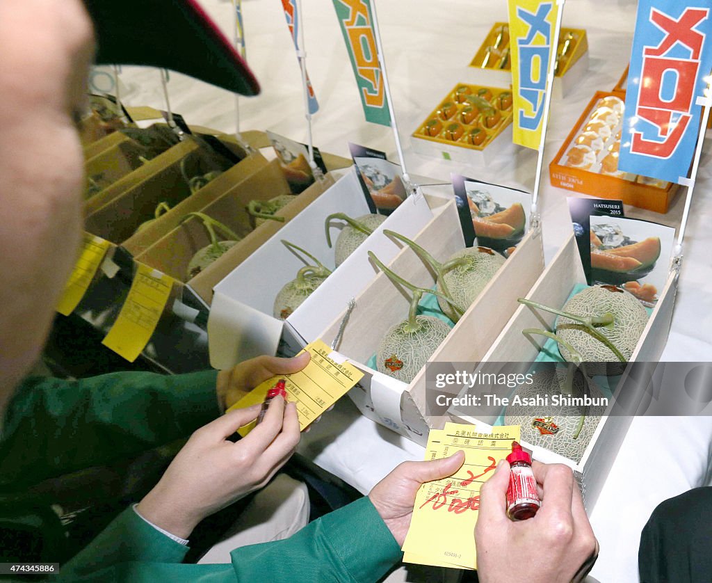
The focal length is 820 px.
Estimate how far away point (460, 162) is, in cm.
168.6
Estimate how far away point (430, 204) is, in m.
1.47
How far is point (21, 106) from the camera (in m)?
0.56
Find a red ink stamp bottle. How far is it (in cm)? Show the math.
Location: (521, 485)
Opposite edges: (515, 441), (523, 520)
Size in pixels = √((523 - 515)² + (520 - 441)²) = 79 px
True size ≈ 8.6 cm
Distance from the camera = focal length · true size / size in pixels = 820 · 8.6 / 79 = 89.3 cm
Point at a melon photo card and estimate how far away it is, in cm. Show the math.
Location: (630, 255)
Opposite edges: (590, 222), (664, 282)
Size in pixels = √((664 - 590)² + (282 - 222)²) = 95 px
True size ≈ 13.6 cm
Distance from the camera = focal length · true size / size in pixels = 820 · 13.6 / 95 = 117.4 cm
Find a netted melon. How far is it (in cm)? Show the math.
Location: (596, 328)
Opposite edges: (523, 330), (644, 328)
Size in pixels = √((644 - 523)² + (330 - 328)²) = 121 px
True size ≈ 16.5 cm
Distance from the camera = focal length · true size / size in pixels = 820 · 16.5 / 121 = 111.8 cm
